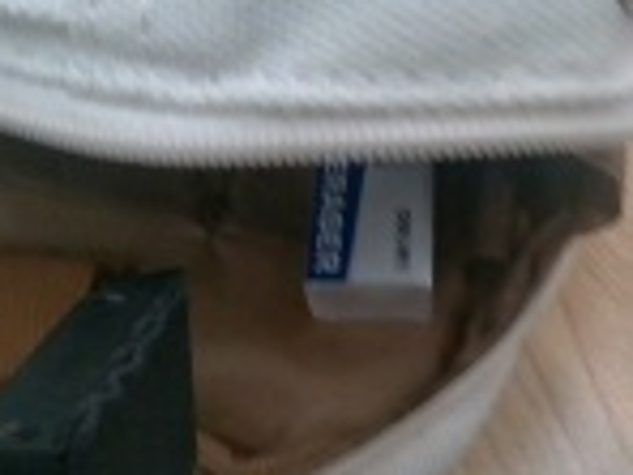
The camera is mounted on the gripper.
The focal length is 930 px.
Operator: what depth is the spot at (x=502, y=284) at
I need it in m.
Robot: The camera is 0.130 meters from the spot at (x=502, y=284).
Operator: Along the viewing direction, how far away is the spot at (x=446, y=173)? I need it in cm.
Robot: The depth is 14.0 centimeters.
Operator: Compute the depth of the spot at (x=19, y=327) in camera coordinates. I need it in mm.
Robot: Somewhere near 139 millimeters.
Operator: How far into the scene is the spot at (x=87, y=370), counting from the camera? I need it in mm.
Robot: About 78 millimeters.
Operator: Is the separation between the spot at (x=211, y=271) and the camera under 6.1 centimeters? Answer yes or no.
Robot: No.
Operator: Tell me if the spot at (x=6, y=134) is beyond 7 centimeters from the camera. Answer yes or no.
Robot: Yes.
